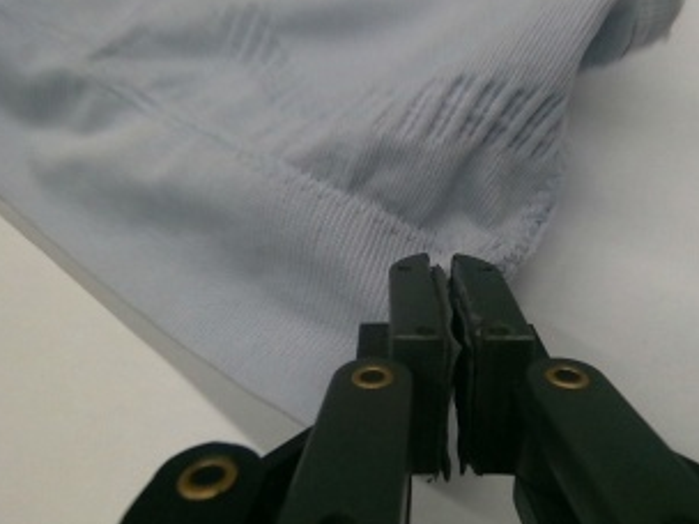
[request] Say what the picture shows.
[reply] The picture shows a black robotic gripper at the edge of a crumpled, light blue-grey knitted cloth on a white surface.
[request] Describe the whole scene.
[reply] A piece of light blue-grey ribbed fabric with seams and textured stripes lies on a plain white surface. In the foreground, a black gripper with brass-coloured rings at its joints reaches in from the bottom, its two fingers close together near the edge of the cloth.
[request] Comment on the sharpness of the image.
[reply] Somewhat soft and grainy
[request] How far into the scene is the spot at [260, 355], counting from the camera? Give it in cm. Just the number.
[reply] 13
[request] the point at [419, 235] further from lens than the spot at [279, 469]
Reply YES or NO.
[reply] YES
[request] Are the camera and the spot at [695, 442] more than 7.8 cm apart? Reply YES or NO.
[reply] YES
